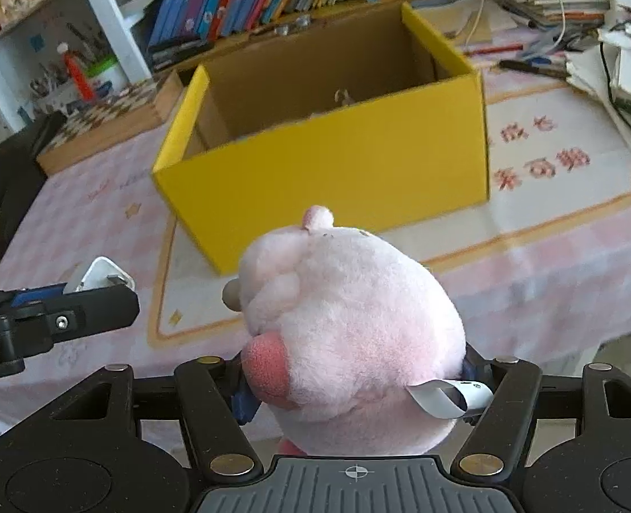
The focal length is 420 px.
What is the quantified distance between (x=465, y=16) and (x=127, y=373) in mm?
720

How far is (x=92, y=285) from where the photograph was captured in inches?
7.04

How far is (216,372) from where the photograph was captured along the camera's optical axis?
0.328 ft

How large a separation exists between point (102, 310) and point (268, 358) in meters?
0.09

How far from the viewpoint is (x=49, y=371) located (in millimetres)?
358

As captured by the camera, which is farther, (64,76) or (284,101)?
(64,76)

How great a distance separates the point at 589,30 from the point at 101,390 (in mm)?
690

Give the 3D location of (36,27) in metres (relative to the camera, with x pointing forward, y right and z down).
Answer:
(0.855, -0.786, -0.604)

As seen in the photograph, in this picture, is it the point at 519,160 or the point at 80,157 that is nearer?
the point at 519,160

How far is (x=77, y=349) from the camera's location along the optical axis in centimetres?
36.6

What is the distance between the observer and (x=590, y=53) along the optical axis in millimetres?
403

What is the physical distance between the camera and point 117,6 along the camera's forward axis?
2.203ft

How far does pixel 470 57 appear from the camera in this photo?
0.50 meters

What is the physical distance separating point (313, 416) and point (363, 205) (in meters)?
0.24

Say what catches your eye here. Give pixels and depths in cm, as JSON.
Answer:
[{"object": "plush", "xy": [351, 329], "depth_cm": 9.7}, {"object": "box", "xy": [334, 152], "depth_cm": 28.5}]

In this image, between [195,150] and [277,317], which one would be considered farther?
[195,150]

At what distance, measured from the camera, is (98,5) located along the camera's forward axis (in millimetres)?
608

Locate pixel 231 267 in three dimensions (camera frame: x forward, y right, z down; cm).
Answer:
(36.2, -7.3, 1.0)
